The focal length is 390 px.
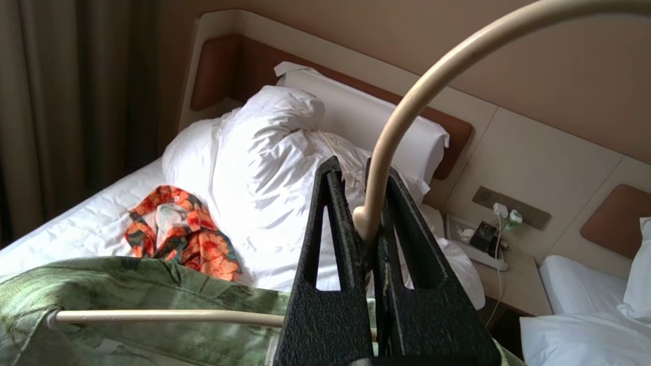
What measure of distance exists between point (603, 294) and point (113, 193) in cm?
201.0

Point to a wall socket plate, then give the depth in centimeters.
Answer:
[532,214], 180.7 centimeters

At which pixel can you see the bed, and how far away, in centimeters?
[91, 225], 113.3 centimeters

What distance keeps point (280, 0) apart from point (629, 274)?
6.841 feet

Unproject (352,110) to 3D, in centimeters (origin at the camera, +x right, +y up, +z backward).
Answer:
(10.3, 28.1, -149.4)

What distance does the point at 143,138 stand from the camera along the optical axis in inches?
85.02

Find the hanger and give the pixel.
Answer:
(422, 88)

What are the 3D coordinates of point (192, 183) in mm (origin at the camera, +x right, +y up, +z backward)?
(-429, -1, -1250)

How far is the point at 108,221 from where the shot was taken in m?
1.166

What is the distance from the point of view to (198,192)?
1.225m

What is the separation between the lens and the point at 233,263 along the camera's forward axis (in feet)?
3.451

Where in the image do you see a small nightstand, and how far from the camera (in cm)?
[512, 280], 169.4 cm

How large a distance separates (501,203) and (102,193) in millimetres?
1661

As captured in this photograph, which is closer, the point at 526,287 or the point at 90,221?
the point at 90,221

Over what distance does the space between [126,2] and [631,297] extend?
2630 millimetres

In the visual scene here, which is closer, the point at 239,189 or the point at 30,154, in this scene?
the point at 239,189

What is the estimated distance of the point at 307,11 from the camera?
67.42 inches

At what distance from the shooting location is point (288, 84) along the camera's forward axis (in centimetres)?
152.9

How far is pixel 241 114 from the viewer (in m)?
1.271

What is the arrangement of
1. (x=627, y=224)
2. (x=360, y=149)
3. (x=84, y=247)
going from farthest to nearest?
(x=627, y=224) → (x=360, y=149) → (x=84, y=247)

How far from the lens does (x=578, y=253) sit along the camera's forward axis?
1844mm
